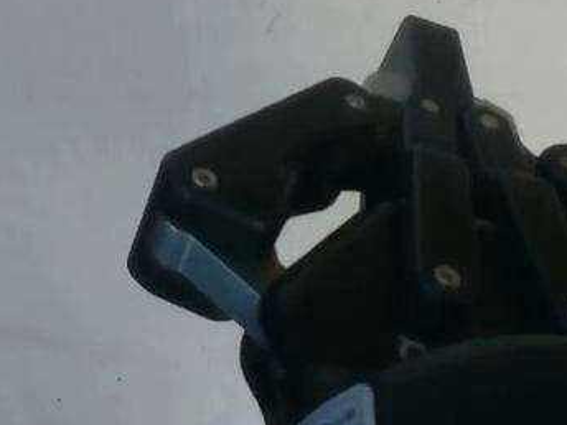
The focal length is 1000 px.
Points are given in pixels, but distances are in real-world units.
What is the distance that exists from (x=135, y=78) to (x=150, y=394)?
0.31m

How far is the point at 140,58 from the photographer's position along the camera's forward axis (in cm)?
51.6

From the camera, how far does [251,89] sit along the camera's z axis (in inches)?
20.87

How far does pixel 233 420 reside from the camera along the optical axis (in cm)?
77.6

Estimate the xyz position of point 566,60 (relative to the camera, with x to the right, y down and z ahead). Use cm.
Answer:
(14.5, -7.8, 51.5)

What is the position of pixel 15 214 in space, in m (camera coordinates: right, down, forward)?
(-0.161, 0.001, 0.606)

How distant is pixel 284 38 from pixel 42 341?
0.32 metres

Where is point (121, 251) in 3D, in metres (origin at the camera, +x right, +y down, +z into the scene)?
(-0.102, 0.024, 0.632)

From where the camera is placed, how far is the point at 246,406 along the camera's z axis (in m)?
0.76

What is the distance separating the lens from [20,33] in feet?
1.66

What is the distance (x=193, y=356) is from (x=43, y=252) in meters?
0.14

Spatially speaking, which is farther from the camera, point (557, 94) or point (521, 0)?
point (557, 94)

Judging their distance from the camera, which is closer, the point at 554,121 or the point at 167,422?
the point at 554,121

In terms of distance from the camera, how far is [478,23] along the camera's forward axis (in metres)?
0.50

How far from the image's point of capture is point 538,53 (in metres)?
0.51

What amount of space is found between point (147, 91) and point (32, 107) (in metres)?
0.06

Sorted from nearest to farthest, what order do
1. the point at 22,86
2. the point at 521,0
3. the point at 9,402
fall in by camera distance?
the point at 521,0
the point at 22,86
the point at 9,402

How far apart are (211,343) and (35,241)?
151 millimetres

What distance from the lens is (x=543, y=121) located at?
54.6cm

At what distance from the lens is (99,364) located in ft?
2.38

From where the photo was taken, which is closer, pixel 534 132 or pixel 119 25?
pixel 119 25

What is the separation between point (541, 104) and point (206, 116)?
0.592 feet

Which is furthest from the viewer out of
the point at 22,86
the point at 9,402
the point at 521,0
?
the point at 9,402
